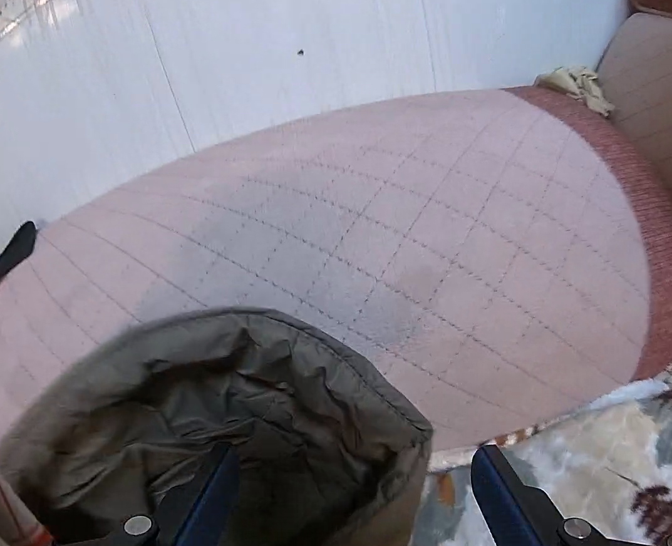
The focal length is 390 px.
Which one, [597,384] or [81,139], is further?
[81,139]

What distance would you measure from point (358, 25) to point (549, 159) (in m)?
0.267

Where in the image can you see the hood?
(234, 414)

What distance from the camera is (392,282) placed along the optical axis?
0.752 ft

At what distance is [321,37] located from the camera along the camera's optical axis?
1.242 ft

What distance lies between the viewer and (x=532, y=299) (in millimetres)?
229

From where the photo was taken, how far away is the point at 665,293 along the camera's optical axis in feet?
0.795

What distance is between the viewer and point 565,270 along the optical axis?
9.03 inches

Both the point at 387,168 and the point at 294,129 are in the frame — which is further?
the point at 294,129

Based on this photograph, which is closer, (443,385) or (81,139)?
(443,385)

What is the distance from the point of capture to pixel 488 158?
251 mm

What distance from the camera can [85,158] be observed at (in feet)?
1.351

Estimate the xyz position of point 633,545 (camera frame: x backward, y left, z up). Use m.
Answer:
(-0.050, -0.068, -0.057)

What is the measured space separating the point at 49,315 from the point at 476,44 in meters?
0.516

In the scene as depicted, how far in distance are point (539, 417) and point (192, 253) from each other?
285mm

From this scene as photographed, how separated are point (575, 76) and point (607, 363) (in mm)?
352

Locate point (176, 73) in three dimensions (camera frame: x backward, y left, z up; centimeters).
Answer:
(-37.9, 18.3, 24.0)

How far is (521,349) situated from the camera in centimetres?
23.3
